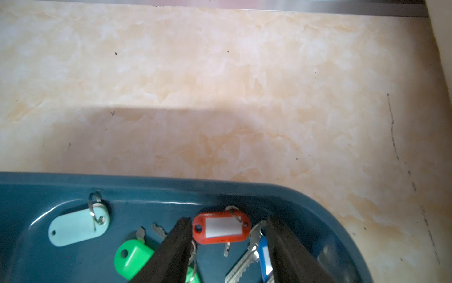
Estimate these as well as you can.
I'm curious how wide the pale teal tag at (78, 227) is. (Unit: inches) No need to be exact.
Approx. 1 in.
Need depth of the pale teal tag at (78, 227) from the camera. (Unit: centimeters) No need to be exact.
Approx. 13 cm.
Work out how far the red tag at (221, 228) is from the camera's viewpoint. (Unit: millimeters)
Approx. 125 mm.
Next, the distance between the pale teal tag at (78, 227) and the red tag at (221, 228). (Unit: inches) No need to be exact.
Approx. 5 in.
